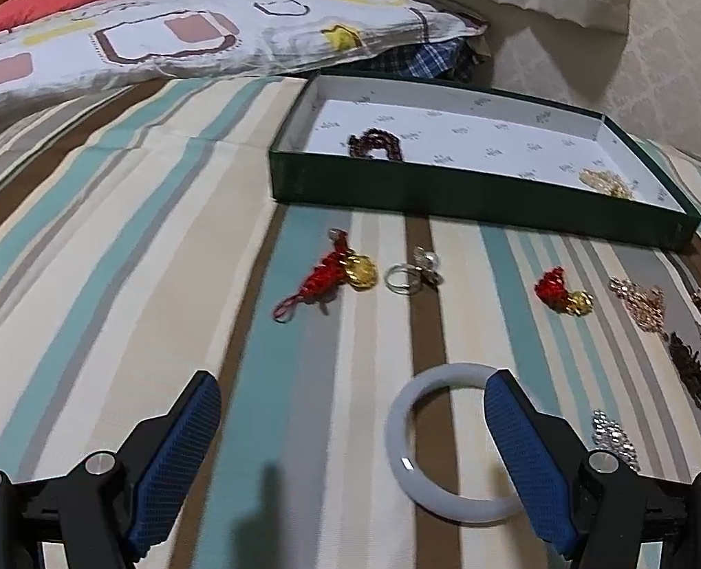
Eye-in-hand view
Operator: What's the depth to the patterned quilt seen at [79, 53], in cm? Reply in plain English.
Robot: The patterned quilt seen at [79, 53] sits 50.7 centimeters from the camera.
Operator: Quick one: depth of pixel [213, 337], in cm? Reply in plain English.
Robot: From where the picture was taken, pixel [213, 337] is about 18.4 centimeters away.
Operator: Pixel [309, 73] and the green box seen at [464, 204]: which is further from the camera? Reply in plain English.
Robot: From the camera's viewpoint, the farther of pixel [309, 73] and the green box seen at [464, 204] is pixel [309, 73].
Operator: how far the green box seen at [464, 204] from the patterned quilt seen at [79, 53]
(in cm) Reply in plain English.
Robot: Measured in 3D, the distance from the green box seen at [464, 204] to the patterned quilt seen at [79, 53] is 65.5 centimeters.
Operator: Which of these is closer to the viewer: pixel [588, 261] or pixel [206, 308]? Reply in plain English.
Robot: Measured from the camera, the closer of pixel [588, 261] and pixel [206, 308] is pixel [206, 308].
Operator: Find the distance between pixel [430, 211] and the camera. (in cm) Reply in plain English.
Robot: Relative to the camera, pixel [430, 211] sits at a depth of 26.6 centimeters.
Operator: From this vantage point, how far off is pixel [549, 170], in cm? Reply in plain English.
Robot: As far as I can tell, pixel [549, 170] is 33.9 centimeters from the camera.
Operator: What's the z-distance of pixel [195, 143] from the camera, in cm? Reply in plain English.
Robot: Along the camera's viewing axis, pixel [195, 143] is 31.9 centimeters out.
